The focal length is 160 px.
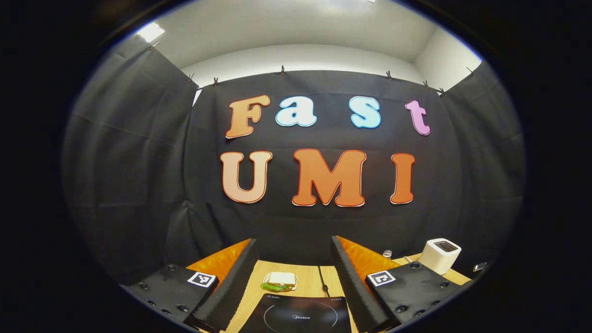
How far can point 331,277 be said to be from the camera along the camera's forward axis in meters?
0.518

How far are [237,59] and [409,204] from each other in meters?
2.630

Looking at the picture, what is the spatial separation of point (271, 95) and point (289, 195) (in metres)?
0.670

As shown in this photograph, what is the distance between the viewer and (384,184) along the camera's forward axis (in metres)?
0.672

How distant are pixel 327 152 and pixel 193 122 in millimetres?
864

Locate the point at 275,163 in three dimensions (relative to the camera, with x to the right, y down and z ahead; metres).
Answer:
(-0.102, -0.017, 0.770)

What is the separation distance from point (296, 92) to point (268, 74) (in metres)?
0.306

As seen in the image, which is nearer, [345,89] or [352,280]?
[352,280]

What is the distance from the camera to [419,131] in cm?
66.0

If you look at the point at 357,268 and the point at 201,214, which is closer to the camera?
the point at 357,268

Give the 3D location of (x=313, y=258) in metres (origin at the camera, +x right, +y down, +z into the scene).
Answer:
(0.103, 0.565, 0.704)

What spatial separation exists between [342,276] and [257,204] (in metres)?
0.745

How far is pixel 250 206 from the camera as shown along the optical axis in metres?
0.778

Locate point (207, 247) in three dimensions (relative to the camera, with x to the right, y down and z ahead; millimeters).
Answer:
(-555, 580, 741)

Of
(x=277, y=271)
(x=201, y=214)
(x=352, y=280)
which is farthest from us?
(x=201, y=214)

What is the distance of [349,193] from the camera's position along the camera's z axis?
2.325 feet

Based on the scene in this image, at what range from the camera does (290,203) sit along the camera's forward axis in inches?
29.69

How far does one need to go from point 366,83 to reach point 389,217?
2.921 ft

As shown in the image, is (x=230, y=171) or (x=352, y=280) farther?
(x=230, y=171)

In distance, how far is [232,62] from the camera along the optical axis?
5.333 ft

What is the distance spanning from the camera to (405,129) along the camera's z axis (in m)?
0.678

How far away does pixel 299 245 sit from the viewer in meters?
0.729

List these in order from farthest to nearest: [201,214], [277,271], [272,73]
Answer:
[272,73] → [201,214] → [277,271]
